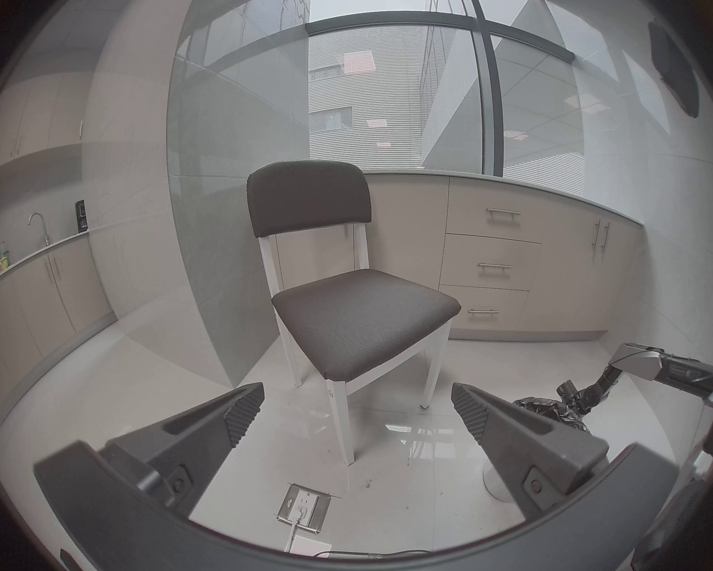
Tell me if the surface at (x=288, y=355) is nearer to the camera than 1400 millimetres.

yes

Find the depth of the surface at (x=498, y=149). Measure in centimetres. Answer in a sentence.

In this image, the depth of the surface at (x=498, y=149) is roughly 89.9 centimetres.

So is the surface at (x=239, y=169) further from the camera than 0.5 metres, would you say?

yes

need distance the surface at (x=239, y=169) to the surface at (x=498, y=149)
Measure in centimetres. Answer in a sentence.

The actual distance between the surface at (x=239, y=169) and the surface at (x=498, y=149) is close to 135.1 centimetres.

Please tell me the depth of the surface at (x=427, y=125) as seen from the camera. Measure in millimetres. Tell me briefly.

The surface at (x=427, y=125) is at a depth of 1028 millimetres.

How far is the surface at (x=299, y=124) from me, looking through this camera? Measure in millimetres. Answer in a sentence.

Seen from the camera, the surface at (x=299, y=124) lies at a depth of 1034 millimetres.

